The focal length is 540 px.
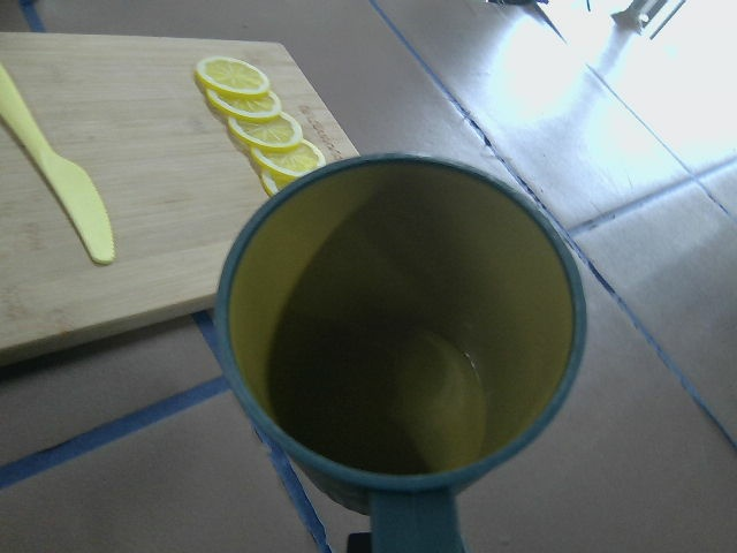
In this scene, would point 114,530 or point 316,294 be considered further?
point 114,530

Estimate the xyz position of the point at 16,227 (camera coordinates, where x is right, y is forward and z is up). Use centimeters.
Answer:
(-19.3, 29.2, 2.9)

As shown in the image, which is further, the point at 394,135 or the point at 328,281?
the point at 394,135

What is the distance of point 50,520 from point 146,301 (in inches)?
4.55

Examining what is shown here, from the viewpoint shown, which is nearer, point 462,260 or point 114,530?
point 462,260

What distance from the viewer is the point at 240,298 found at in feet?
0.378

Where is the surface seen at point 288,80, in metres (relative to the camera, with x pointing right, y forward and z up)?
(-0.072, 0.481, 0.179)

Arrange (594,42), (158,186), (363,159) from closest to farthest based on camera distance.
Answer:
(363,159) → (158,186) → (594,42)

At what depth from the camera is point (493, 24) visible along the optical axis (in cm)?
82.3

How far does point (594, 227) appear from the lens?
0.605m

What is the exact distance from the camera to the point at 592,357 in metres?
0.472

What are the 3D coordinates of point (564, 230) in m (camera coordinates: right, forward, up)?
(0.209, 0.572, 0.052)

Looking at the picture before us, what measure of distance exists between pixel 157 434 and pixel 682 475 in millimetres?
408

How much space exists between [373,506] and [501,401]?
0.064 m

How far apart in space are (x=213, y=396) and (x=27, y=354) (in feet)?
0.313

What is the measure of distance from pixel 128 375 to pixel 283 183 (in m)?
0.176

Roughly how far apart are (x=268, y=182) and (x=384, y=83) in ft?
0.833

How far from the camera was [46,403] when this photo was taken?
0.265m

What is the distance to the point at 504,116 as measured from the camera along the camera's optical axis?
66.2 centimetres

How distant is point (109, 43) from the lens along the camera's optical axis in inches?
15.97

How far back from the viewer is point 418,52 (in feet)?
2.157

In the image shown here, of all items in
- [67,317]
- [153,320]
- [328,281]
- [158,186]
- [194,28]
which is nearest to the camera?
[328,281]

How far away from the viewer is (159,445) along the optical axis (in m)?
0.277
